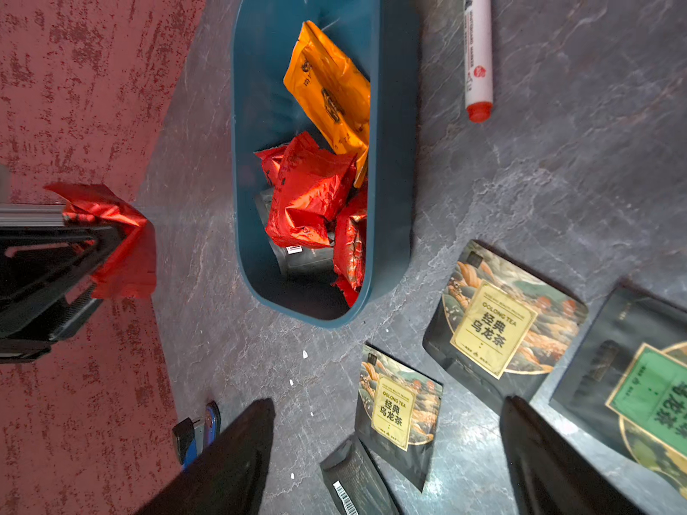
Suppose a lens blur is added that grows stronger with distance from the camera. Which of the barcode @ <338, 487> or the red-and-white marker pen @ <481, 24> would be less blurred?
the red-and-white marker pen

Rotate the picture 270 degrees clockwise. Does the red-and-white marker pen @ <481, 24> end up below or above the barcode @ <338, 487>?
above

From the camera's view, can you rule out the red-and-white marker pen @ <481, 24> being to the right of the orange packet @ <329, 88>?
no

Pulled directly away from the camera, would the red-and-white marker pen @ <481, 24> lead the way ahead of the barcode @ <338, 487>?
no

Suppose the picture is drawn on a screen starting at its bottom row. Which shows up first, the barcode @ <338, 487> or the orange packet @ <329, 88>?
the barcode

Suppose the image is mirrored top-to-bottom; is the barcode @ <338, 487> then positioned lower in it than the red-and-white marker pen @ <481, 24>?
no

